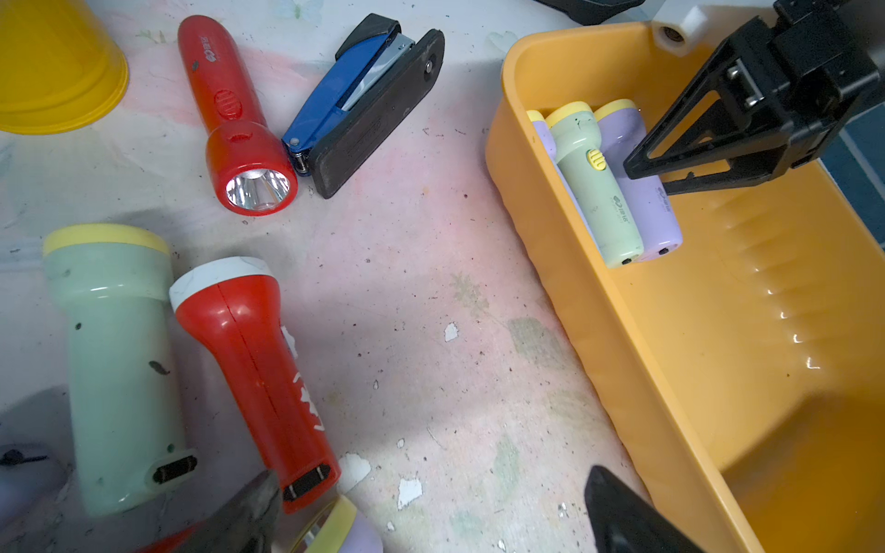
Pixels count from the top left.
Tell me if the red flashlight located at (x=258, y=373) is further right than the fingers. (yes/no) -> No.
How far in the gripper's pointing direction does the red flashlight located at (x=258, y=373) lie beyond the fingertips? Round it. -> 6cm.
